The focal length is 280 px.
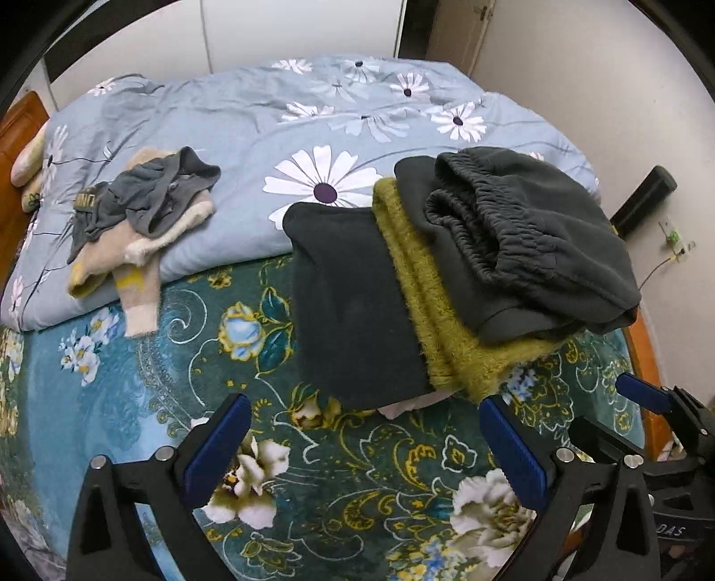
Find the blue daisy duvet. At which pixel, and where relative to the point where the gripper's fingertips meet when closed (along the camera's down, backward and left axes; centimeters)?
(268, 121), offset (-48.2, -37.9, 21.4)

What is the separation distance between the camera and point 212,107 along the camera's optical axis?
21.94 inches

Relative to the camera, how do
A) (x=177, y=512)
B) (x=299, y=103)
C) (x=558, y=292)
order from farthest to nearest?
(x=299, y=103), (x=558, y=292), (x=177, y=512)

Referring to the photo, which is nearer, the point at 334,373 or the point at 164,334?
the point at 334,373

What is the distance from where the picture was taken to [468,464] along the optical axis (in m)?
0.294

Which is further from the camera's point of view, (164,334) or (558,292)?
(164,334)

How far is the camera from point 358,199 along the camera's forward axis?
1.246 feet

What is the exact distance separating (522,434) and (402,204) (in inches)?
7.76

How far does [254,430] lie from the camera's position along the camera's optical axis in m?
0.304

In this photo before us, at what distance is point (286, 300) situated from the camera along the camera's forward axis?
1.231 ft

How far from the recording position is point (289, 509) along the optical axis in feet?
0.868

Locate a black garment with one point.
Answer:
(349,304)

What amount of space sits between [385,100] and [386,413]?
720 mm

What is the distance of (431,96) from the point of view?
0.565 m

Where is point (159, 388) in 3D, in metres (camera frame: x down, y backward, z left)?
(0.114, -0.315, 0.296)

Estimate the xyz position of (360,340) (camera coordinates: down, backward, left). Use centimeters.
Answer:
(2.3, -21.7, 0.0)

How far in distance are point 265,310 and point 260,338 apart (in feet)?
0.132

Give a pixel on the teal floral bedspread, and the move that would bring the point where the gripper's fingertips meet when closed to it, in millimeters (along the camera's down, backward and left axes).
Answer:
[277, 456], offset (143, -162, 100)

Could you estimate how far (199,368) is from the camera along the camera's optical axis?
0.331 m

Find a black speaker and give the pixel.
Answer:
[644, 201]

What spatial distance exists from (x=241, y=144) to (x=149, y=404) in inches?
20.53

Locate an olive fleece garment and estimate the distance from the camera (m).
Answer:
[429, 304], 0.197 m
